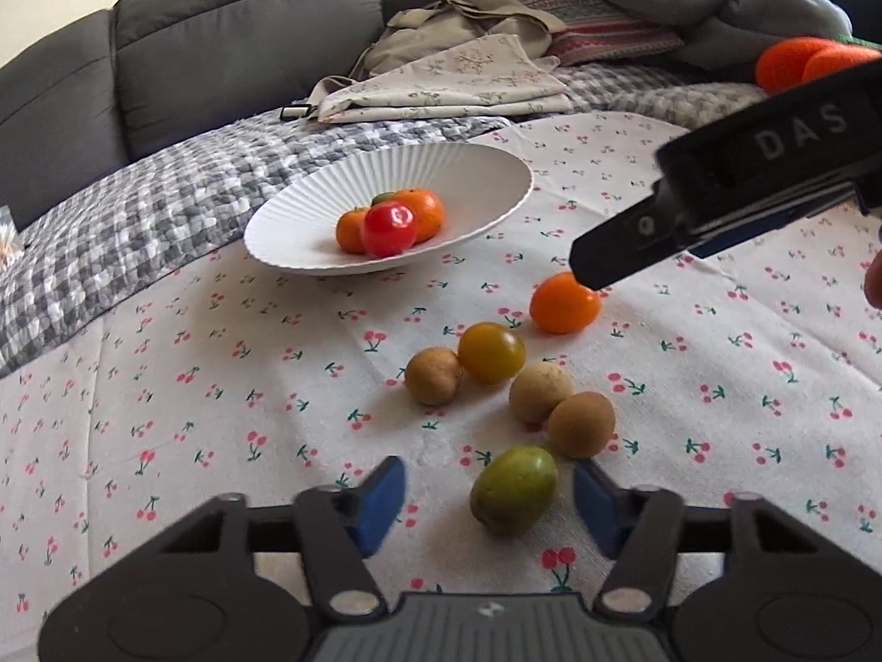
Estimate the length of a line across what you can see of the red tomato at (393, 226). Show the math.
Actual size ≈ 3.5 cm
Edges: (360, 233), (415, 223)
Size in pixels = √((415 - 360)² + (233 - 223)²) = 56 px
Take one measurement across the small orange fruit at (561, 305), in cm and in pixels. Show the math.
Actual size ≈ 3.2 cm
Edges: (538, 287), (587, 325)
Size in pixels = √((587 - 538)² + (325 - 287)²) = 62 px
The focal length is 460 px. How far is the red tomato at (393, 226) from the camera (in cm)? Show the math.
Distance from the camera = focal length · actual size / size in pixels = 460 · 3.5 / 56 = 28.8 cm
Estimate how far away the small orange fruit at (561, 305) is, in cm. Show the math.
Distance from the camera = focal length · actual size / size in pixels = 460 · 3.2 / 62 = 23.7 cm
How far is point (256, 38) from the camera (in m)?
0.638
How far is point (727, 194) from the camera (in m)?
0.087
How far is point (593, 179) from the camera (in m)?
0.389
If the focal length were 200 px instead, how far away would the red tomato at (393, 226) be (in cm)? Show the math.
Distance from the camera = focal length · actual size / size in pixels = 200 · 3.5 / 56 = 12.5 cm
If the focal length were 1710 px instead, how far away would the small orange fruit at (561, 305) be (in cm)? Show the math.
Distance from the camera = focal length · actual size / size in pixels = 1710 · 3.2 / 62 = 88.3 cm
